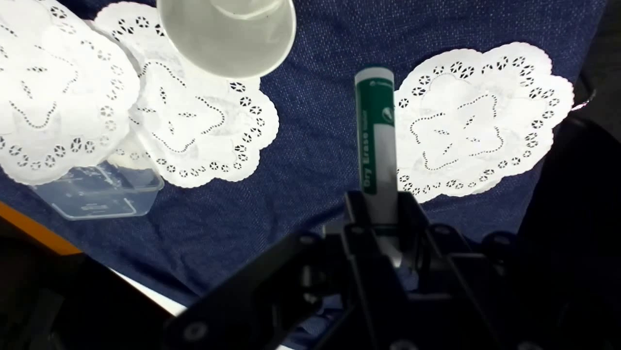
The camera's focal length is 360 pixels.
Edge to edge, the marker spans 1.7 cm.
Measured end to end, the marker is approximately 7.5 cm.
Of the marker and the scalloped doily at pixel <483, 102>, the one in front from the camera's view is the marker.
